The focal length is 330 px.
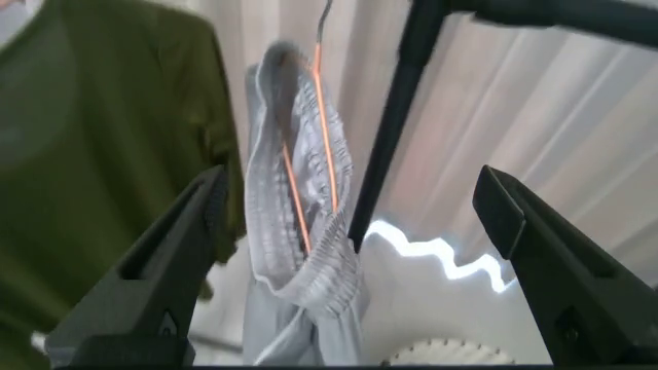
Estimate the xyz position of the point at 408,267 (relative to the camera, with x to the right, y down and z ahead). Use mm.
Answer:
(328, 335, 1341)

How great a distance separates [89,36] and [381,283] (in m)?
1.181

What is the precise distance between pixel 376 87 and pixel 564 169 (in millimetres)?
625

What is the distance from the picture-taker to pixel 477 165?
1050 millimetres

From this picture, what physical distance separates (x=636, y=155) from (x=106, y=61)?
1228 millimetres

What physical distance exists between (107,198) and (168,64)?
0.186 meters

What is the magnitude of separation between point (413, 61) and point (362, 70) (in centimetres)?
74.3

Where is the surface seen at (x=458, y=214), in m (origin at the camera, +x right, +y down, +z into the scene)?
(0.480, 0.109, 1.220)

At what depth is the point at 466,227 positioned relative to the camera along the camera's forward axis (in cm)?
125.5

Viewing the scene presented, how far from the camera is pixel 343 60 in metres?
0.916

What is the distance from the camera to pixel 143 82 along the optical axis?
39.2 centimetres

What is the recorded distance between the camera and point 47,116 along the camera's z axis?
32.8 centimetres

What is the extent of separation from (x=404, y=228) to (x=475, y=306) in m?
0.408

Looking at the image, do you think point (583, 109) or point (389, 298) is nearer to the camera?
point (583, 109)

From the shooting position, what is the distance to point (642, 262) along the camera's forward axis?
47.47 inches

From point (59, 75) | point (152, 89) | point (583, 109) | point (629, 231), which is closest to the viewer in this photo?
point (59, 75)

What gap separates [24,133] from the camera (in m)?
0.321

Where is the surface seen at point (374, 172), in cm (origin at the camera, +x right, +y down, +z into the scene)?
(4.5, -1.2, 32.0)

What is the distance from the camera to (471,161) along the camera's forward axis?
1.049 m

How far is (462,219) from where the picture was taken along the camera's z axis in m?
1.236

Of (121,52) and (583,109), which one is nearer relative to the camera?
(121,52)

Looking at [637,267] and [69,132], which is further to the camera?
[637,267]

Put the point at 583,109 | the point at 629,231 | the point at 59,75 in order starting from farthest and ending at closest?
1. the point at 629,231
2. the point at 583,109
3. the point at 59,75
